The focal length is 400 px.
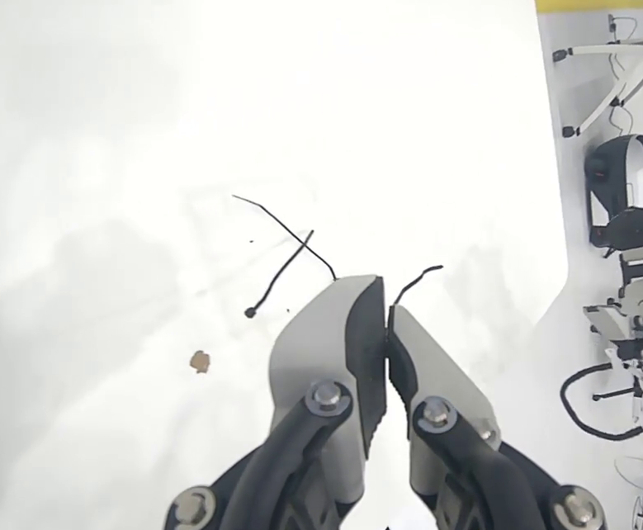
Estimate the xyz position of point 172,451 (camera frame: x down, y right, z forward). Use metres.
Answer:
(0.110, -0.088, 0.234)

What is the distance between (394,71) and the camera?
34.3 cm

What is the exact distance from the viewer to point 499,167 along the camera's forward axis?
456 millimetres

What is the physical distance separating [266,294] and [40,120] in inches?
5.64

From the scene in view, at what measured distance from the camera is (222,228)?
0.25 metres

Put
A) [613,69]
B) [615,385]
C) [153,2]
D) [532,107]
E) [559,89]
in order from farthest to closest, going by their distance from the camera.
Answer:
[615,385]
[613,69]
[559,89]
[532,107]
[153,2]

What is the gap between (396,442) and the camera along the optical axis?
0.35 meters

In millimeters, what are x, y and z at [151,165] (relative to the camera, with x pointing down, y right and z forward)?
(-52, -90, 230)

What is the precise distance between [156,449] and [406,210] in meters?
0.27

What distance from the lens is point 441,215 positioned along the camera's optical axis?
38.8 cm

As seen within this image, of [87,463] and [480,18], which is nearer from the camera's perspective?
[87,463]

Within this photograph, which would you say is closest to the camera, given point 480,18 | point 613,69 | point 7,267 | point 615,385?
point 7,267

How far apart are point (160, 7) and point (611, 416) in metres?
3.86

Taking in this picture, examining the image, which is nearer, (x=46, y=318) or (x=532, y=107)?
(x=46, y=318)

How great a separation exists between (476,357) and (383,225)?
215 millimetres

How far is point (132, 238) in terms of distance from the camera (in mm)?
224

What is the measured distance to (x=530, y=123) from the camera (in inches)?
19.79

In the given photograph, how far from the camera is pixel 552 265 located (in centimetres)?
56.5

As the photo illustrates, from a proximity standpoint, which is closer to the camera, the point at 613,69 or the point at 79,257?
the point at 79,257

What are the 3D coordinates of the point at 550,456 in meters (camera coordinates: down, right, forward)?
(1.187, 1.411, 2.150)

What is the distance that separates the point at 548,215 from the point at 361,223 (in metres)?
0.38

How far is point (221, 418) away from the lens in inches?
9.91

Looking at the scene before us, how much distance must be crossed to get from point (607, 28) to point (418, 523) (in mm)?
3233
